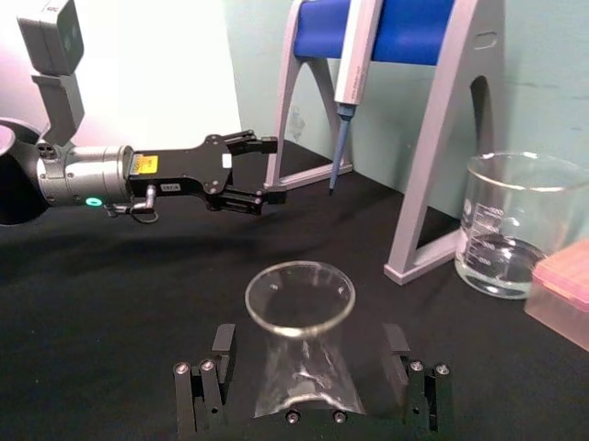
checking depth order, point (379, 322) or point (232, 92) nearer the camera? Point (379, 322) sits closer.
How much deeper does point (148, 135) sit in the image than point (55, 342) in cm? Close to 67.7 cm.
distance from point (39, 390) to point (548, 130) in cm? 51.1 cm or so.
What's the depth to point (39, 390) in cm? Maybe 28.9 cm.
distance point (232, 92) and point (327, 33)
In cm, please. About 66.9 cm.
Okay, point (327, 33) versus point (548, 130): which one's closer to the camera? Point (548, 130) is the nearer one.
